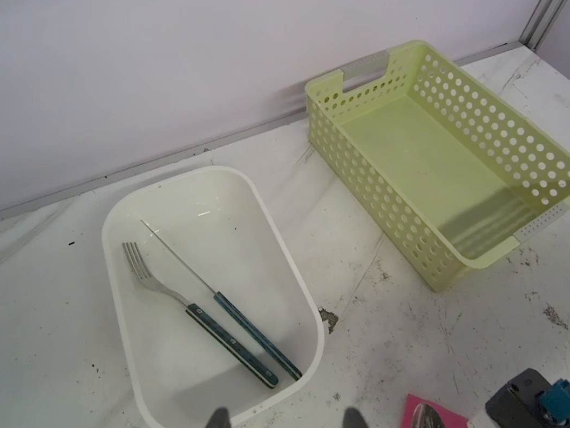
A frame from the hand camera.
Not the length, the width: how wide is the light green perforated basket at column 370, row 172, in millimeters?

It's about 297 mm across.

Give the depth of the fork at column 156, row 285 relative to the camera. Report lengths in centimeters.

I'd estimate 40.1 cm.

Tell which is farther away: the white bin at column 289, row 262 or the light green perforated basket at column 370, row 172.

The light green perforated basket is deeper.

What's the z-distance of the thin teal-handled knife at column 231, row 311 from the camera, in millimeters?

The camera is 376 mm from the thin teal-handled knife at column 231, row 311.

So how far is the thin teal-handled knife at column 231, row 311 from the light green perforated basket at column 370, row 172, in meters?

Somewhere around 0.210 m.

